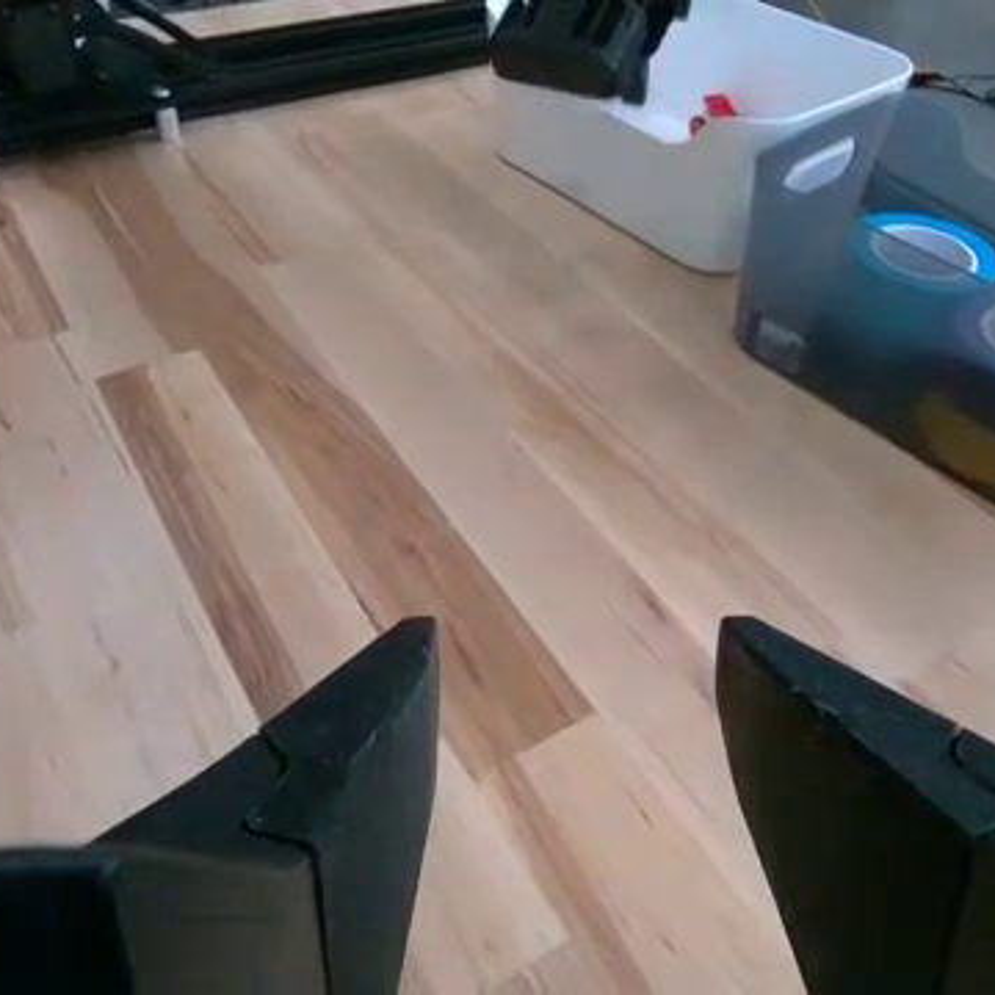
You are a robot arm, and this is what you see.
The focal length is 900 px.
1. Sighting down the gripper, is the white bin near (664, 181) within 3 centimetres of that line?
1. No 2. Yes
1
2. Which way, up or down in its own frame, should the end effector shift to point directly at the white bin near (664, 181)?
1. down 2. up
2
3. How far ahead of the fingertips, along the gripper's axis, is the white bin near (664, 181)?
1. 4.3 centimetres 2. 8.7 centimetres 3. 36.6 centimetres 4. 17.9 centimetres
3
